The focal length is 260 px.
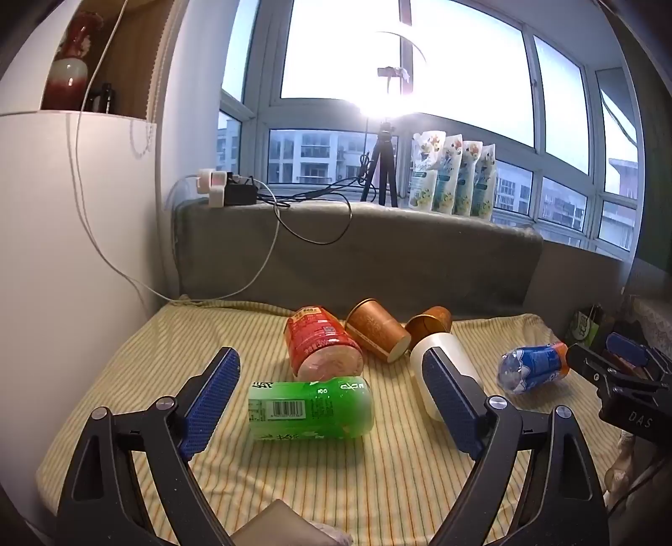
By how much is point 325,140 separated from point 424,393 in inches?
46.70

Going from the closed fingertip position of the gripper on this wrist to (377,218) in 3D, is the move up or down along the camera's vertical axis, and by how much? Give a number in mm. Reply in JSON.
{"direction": "up", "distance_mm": 145}

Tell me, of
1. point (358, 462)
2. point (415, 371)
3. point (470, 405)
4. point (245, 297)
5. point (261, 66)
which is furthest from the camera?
point (261, 66)

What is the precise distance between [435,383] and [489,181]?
2.320 ft

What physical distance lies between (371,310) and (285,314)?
0.186 meters

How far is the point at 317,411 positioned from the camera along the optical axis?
0.211 meters

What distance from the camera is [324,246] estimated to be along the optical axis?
0.469 meters

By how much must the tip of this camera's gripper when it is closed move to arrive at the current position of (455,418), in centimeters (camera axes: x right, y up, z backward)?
(4.2, -1.2, 6.0)

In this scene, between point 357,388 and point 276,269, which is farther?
point 276,269

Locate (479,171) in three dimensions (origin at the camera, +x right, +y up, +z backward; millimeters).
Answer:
(418, 305, -596)

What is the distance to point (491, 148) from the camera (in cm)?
54.8

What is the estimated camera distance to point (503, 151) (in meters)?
1.061

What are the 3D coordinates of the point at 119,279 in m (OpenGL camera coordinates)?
(-0.384, -0.001, -0.354)

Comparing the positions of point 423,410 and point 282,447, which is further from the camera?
point 423,410

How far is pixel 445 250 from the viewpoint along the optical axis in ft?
1.563

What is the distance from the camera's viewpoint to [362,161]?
0.516 m

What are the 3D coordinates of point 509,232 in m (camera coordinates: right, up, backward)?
(0.392, 0.103, -0.464)

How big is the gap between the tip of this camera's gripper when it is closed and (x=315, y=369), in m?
0.150

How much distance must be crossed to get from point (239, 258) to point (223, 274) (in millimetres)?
51

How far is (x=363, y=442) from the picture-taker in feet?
0.753

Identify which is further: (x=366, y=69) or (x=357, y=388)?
(x=366, y=69)

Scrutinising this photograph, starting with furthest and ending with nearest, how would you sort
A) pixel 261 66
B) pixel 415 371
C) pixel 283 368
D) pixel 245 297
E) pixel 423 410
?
1. pixel 261 66
2. pixel 245 297
3. pixel 283 368
4. pixel 415 371
5. pixel 423 410

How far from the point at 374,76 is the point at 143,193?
612mm

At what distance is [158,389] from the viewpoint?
259 millimetres

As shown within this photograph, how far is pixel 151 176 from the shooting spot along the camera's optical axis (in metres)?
0.412

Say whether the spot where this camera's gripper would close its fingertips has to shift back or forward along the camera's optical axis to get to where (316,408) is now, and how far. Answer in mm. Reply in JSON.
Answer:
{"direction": "forward", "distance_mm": 81}

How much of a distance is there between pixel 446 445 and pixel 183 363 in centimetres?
35.4
